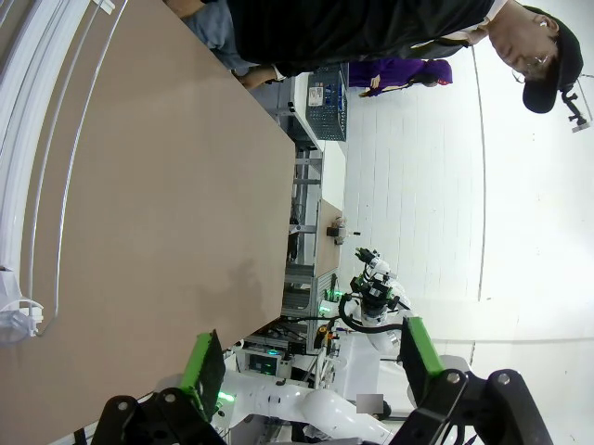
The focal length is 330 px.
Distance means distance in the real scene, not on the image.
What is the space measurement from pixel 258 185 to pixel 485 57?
5.283m

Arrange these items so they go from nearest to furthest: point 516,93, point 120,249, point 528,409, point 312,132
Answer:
1. point 528,409
2. point 120,249
3. point 312,132
4. point 516,93

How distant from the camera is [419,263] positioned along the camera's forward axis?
13.960ft

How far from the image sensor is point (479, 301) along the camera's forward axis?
3.946m

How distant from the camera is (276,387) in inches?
35.05

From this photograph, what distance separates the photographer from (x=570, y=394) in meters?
3.281

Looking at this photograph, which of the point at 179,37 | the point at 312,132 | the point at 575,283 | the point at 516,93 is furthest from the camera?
the point at 516,93

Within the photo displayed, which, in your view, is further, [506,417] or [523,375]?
[523,375]

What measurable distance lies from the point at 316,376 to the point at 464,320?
8.017 feet

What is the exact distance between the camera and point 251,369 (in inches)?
120.64

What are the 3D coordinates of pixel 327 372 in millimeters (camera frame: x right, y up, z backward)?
(202, -1148, -2750)

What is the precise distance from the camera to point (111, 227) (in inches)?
14.77

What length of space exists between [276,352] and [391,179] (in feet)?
9.393

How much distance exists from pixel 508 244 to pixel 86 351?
4.659 metres

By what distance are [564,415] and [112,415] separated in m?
5.514

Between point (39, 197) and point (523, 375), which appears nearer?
point (39, 197)

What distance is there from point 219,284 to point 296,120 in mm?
861

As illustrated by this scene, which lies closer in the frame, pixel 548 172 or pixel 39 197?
pixel 39 197

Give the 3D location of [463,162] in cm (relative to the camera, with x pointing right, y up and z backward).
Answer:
(221.1, 106.9, -420.6)

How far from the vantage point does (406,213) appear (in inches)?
172.25

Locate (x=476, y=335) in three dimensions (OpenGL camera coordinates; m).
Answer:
(2.274, -1.256, -3.899)

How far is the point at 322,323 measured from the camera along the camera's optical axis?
110.20 inches

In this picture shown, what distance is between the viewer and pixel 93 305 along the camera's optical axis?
34.9 cm
